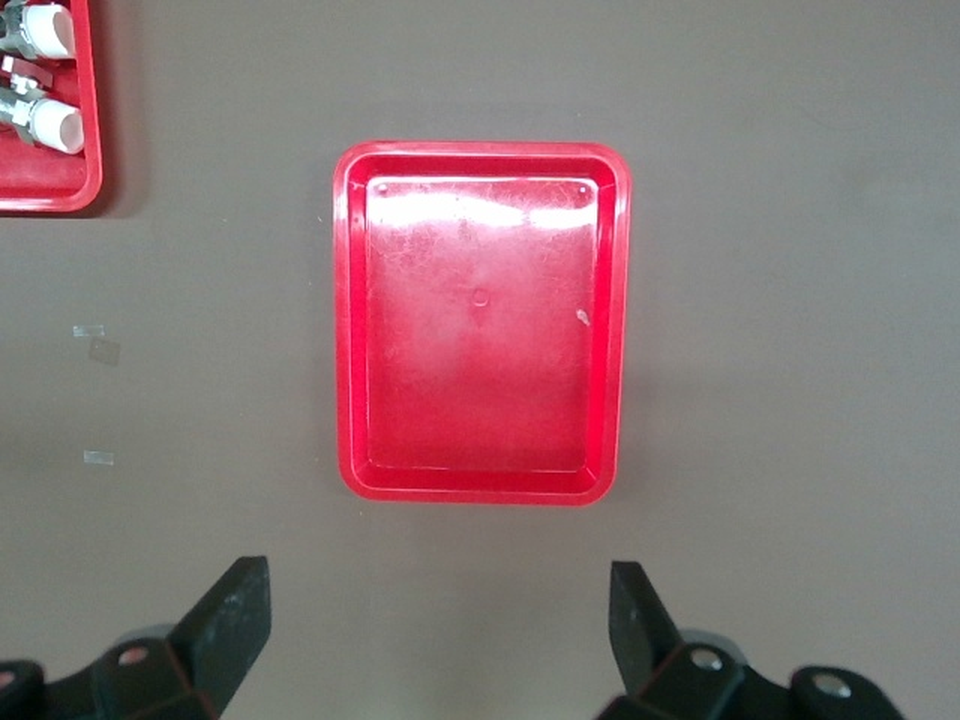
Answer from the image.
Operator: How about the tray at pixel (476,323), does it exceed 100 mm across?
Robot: yes
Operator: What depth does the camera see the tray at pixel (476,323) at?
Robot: 56.3 cm
